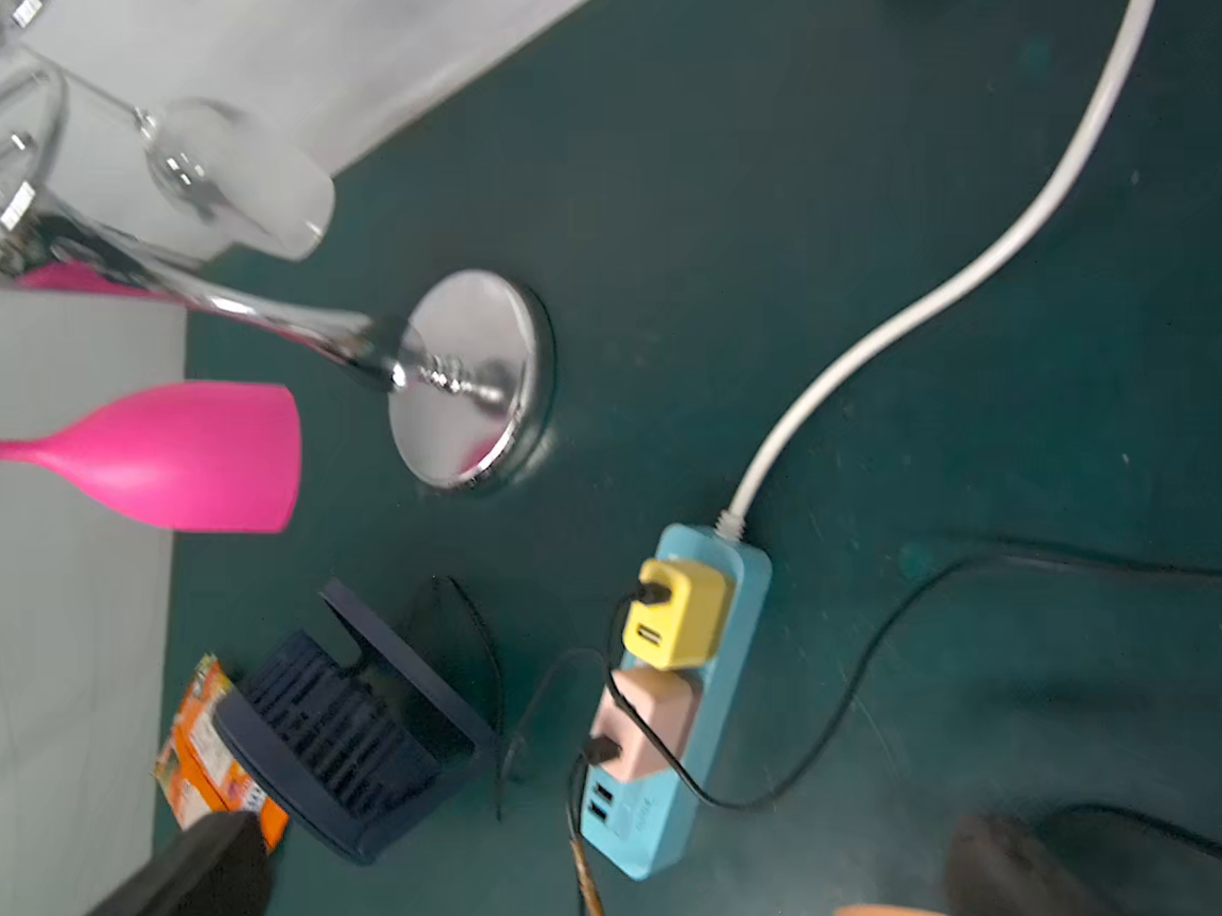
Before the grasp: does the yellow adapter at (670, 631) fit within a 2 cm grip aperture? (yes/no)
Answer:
no
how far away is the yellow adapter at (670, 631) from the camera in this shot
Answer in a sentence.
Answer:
Along the camera's viewing axis, the yellow adapter at (670, 631) is 31.8 cm out.
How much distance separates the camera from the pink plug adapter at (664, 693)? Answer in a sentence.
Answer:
The camera sees the pink plug adapter at (664, 693) at a depth of 33.1 cm.
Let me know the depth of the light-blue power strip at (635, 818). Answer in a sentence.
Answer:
The light-blue power strip at (635, 818) has a depth from the camera of 35.4 cm.
